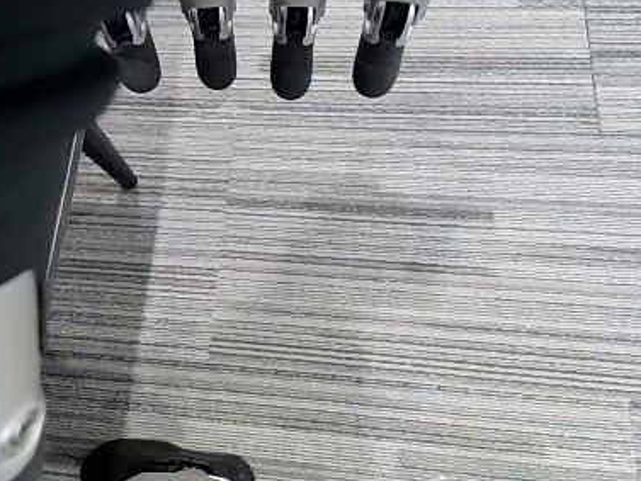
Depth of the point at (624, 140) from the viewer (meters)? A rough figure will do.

It's roughly 0.68 meters from the lens.

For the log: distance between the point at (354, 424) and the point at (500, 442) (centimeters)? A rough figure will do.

Around 15 centimeters, point to point.

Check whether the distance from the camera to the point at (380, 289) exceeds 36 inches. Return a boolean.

false

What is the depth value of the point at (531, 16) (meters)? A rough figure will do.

0.72 meters.

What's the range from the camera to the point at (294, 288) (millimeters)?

It's 634 millimeters away.

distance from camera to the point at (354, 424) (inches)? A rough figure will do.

Around 24 inches.

